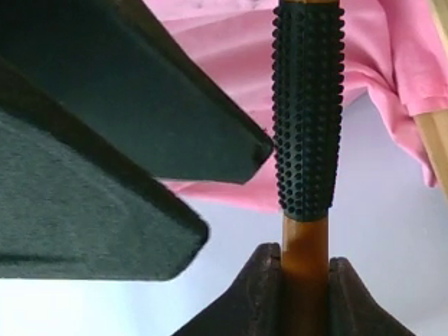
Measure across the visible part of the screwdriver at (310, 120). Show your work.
Actual size ≈ 1.2 cm
Opposite edges: (274, 119), (340, 121)
Size in pixels = √((340 − 274)² + (121 − 119)²) = 66 px
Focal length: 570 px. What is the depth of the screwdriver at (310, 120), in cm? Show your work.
Depth = focal length × actual size / size in pixels = 570 × 1.2 / 66 = 10.4 cm
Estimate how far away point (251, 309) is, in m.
0.096
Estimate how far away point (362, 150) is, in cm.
72.2
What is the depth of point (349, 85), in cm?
64.6
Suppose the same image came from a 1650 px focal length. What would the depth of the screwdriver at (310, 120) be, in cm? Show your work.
Depth = focal length × actual size / size in pixels = 1650 × 1.2 / 66 = 30.0 cm
